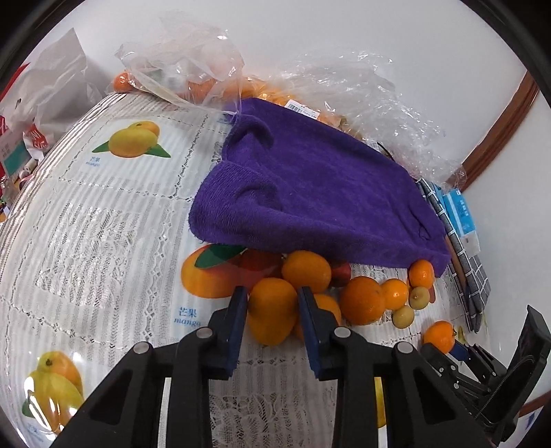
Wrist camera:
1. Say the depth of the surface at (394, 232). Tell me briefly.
From the viewpoint of this photo, the surface at (394, 232) is 25.8 centimetres away.
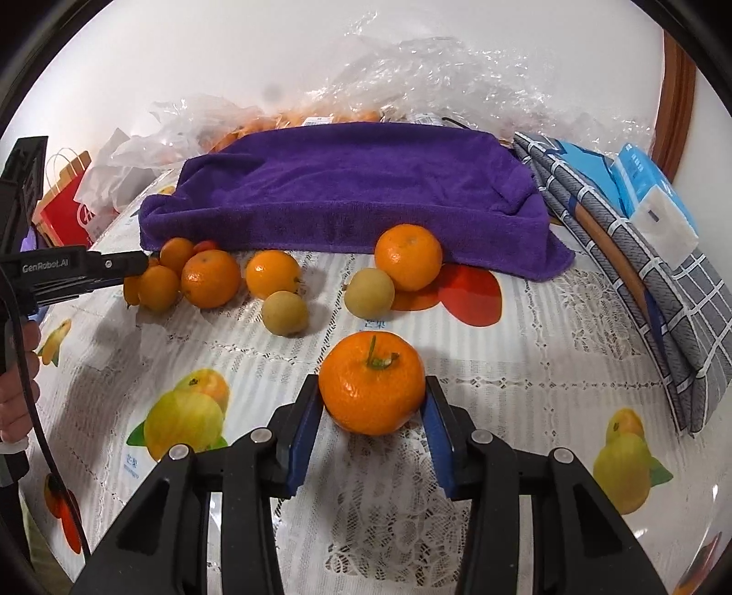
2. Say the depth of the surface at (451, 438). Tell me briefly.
From the viewpoint of this photo, the surface at (451, 438) is 7.2 centimetres away.
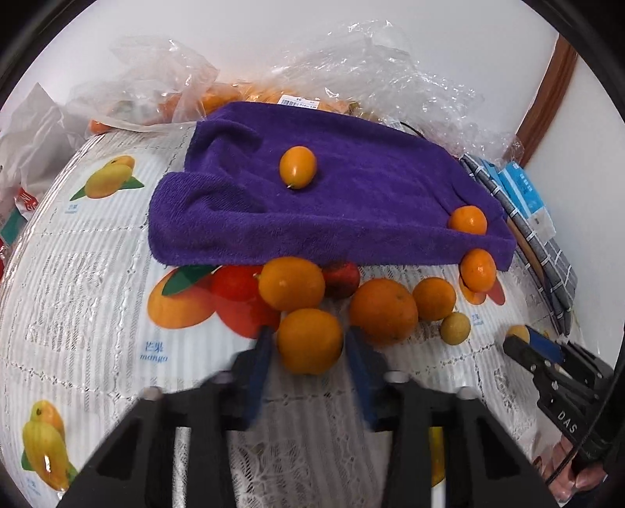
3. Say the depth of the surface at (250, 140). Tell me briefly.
From the viewpoint of this photo, the surface at (250, 140) is 21.1 centimetres away.
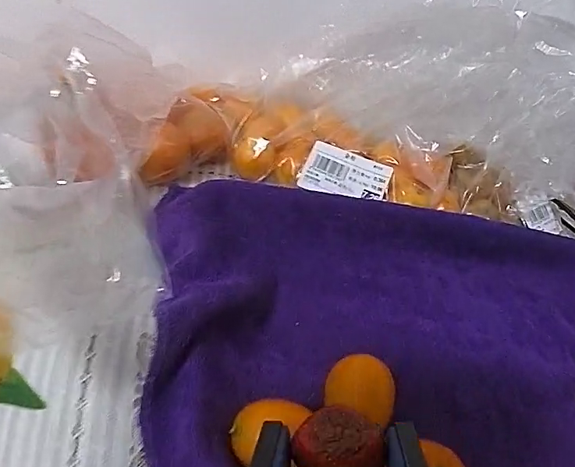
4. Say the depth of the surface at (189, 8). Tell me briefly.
From the viewpoint of this photo, the surface at (189, 8) is 34.4 centimetres away.
